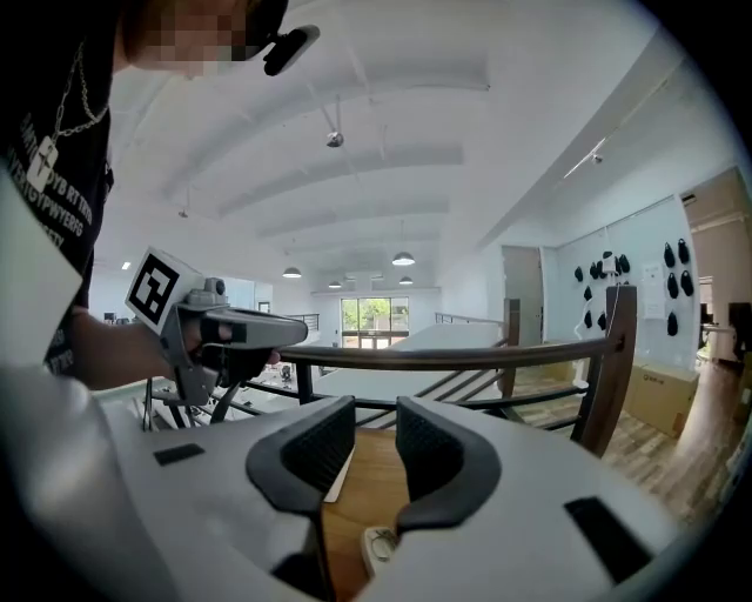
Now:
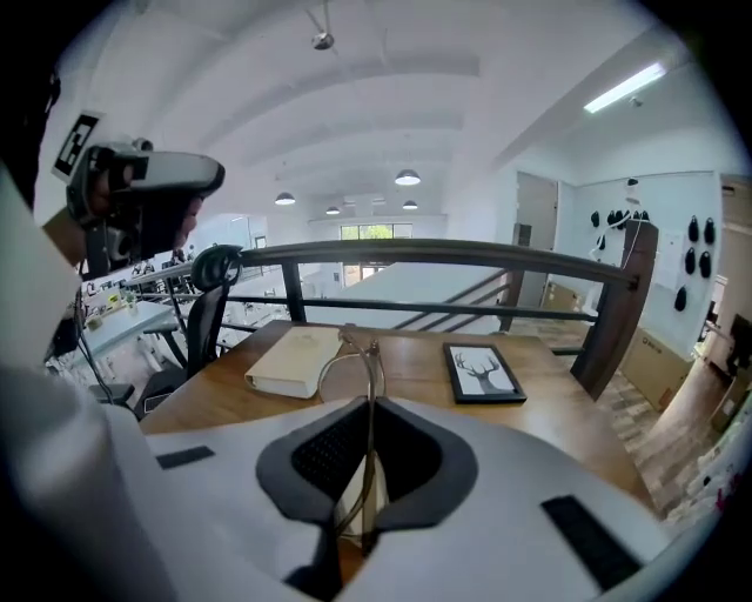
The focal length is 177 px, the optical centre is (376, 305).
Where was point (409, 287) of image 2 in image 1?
hidden
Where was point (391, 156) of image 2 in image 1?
[389, 238]
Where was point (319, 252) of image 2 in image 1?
[336, 359]
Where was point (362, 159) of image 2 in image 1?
[363, 240]
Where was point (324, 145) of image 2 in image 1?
[330, 227]
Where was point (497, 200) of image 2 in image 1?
[486, 275]
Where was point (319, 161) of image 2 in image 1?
[324, 241]
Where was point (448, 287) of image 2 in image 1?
hidden
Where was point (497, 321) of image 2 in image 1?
[499, 393]
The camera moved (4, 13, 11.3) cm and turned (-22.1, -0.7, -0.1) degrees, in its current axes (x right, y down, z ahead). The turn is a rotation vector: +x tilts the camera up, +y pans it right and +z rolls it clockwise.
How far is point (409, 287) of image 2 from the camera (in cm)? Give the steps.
In image 1: hidden, so can't triangulate
Depth ≈ 211.4 cm
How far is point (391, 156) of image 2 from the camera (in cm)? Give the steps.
In image 1: (389, 238)
Lens distortion: too large to triangulate
Depth ≈ 364.1 cm
